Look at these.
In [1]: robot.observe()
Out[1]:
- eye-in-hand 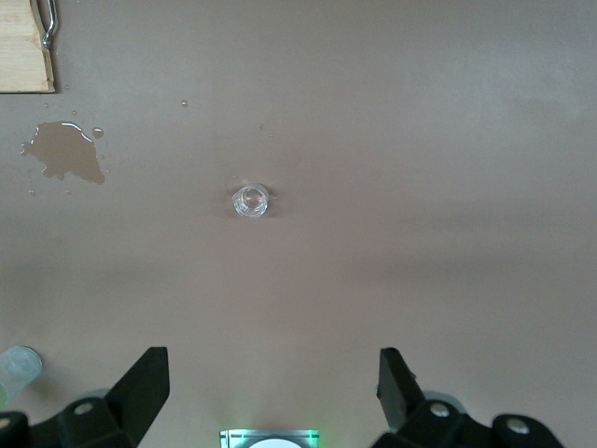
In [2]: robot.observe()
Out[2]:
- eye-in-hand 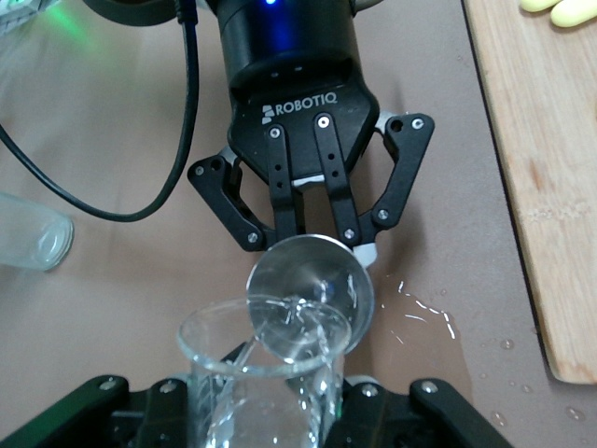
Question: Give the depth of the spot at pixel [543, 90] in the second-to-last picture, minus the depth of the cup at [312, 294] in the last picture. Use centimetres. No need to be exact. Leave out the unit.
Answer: 40

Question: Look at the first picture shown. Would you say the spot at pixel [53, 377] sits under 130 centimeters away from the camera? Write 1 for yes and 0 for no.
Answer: 1

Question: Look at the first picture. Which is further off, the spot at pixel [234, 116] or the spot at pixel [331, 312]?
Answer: spot at pixel [331, 312]

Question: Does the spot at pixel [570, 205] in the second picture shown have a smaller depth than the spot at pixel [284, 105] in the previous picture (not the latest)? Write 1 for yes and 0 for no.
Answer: 1

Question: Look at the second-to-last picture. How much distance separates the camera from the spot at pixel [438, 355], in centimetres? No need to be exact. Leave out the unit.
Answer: 67

